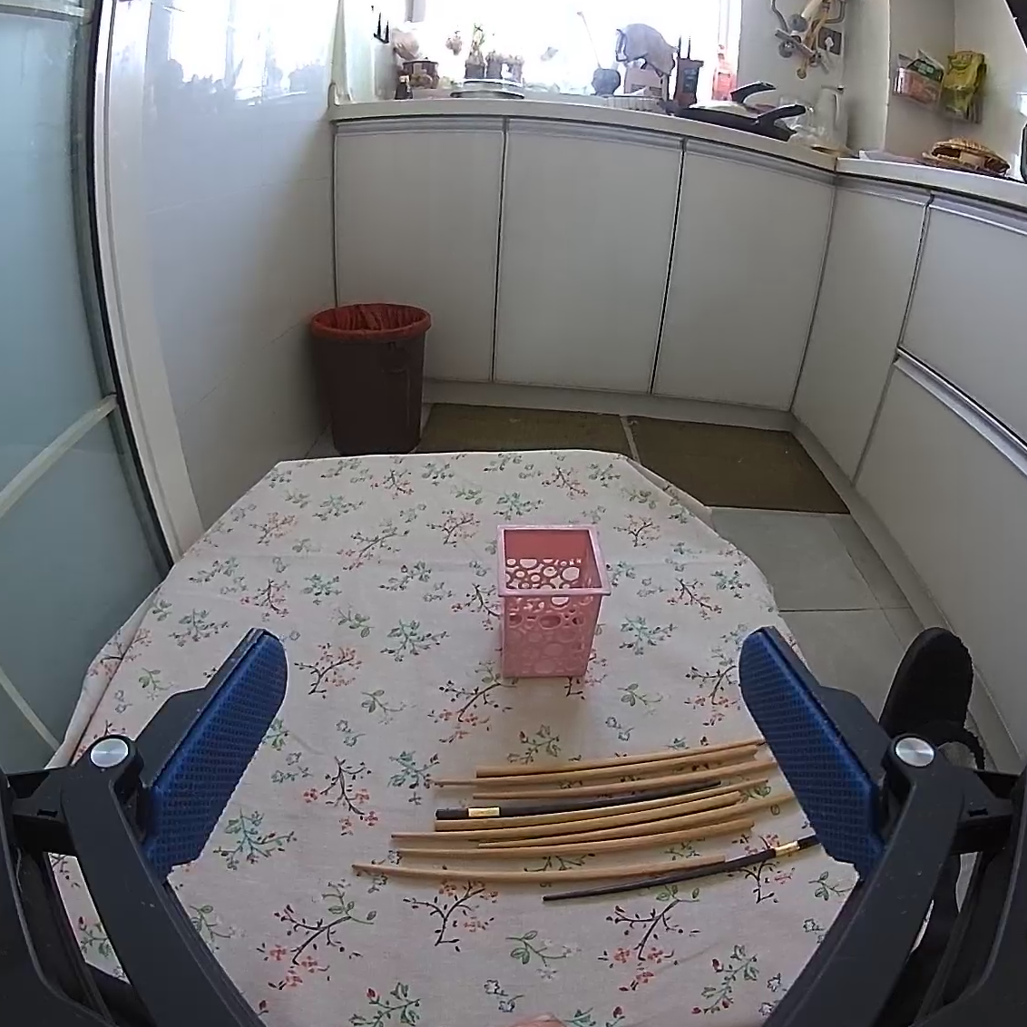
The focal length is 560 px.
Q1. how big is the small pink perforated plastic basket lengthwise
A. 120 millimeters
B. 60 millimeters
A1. A.

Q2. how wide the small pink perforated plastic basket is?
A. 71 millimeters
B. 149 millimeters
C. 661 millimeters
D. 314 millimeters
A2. A.

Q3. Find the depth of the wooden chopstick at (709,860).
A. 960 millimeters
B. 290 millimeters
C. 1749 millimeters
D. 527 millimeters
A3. B.

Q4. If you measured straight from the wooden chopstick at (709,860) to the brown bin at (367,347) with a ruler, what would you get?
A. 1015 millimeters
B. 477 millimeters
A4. A.

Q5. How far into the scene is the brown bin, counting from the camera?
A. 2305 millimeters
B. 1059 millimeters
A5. B.

